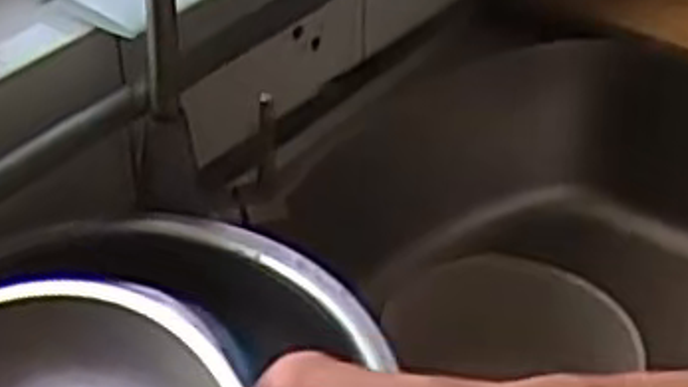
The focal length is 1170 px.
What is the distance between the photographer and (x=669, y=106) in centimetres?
108.9

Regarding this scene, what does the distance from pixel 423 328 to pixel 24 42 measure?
326mm

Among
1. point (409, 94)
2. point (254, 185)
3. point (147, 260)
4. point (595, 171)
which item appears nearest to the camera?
point (147, 260)

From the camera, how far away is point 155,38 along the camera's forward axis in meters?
0.665

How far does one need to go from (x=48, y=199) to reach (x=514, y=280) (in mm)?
316

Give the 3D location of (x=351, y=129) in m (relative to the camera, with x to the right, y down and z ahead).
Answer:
(0.006, -0.053, 0.991)

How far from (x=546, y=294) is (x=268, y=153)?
0.218 metres

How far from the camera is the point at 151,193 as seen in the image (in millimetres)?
741

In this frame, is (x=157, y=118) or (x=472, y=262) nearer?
(x=157, y=118)

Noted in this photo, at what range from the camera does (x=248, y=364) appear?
0.660 metres

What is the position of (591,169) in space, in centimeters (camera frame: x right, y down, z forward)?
(22.5, -2.3, 110.7)

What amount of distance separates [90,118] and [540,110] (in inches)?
20.05

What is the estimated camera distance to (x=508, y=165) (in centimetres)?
108.8

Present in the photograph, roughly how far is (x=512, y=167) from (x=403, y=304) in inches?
12.37

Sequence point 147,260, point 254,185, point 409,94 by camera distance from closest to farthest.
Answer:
1. point 147,260
2. point 254,185
3. point 409,94

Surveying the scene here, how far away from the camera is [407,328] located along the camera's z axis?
2.655 ft

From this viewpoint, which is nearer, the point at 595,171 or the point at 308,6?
the point at 308,6

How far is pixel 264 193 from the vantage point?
0.763 meters

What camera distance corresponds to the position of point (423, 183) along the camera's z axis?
3.490ft

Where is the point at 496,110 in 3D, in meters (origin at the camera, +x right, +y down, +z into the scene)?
(0.134, -0.074, 1.053)

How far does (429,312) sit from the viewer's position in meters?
0.804

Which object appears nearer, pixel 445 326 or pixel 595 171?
pixel 445 326

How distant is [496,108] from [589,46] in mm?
96
